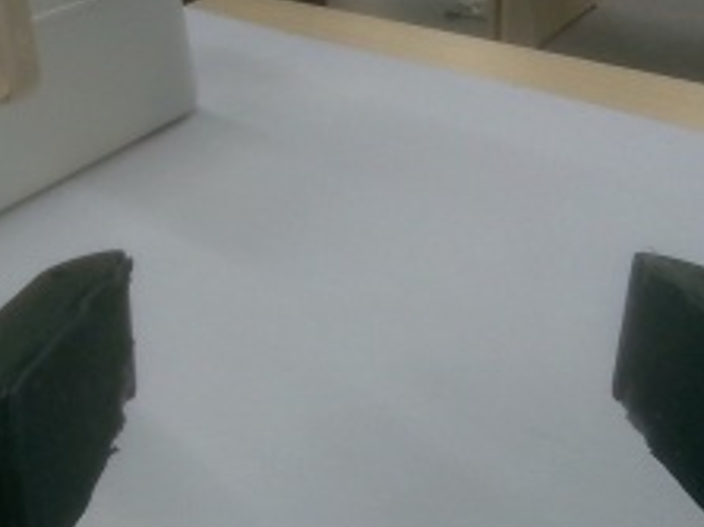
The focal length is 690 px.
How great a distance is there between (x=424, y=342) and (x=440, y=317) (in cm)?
1.6

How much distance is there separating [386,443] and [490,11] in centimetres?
183.3

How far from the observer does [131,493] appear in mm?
235

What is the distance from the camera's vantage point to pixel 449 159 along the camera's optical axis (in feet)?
1.24

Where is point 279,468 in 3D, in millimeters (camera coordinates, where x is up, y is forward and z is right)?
(-71, 239, -25)

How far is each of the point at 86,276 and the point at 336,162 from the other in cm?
30.5

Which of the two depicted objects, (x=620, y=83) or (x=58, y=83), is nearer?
(x=58, y=83)

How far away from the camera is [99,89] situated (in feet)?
1.26

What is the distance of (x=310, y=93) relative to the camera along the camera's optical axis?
453 millimetres

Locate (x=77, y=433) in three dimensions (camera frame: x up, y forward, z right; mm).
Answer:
(-20, 78, -32)

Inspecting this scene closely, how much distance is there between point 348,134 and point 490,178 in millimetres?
94

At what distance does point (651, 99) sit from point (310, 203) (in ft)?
0.80

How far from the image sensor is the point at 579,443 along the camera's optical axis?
0.776 feet

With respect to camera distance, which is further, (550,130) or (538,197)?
(550,130)

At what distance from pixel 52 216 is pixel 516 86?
288 millimetres

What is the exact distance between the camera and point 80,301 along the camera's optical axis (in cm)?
8.0

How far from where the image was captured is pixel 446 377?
264 mm

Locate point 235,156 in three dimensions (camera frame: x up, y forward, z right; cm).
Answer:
(6.3, 40.0, -6.9)

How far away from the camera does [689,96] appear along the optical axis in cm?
44.6

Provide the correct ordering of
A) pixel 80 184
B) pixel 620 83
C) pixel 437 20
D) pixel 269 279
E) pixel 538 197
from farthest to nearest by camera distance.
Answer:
pixel 437 20 → pixel 620 83 → pixel 80 184 → pixel 538 197 → pixel 269 279

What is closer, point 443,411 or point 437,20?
point 443,411

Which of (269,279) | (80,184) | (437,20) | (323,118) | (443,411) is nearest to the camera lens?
(443,411)

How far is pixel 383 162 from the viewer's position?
38.1 centimetres
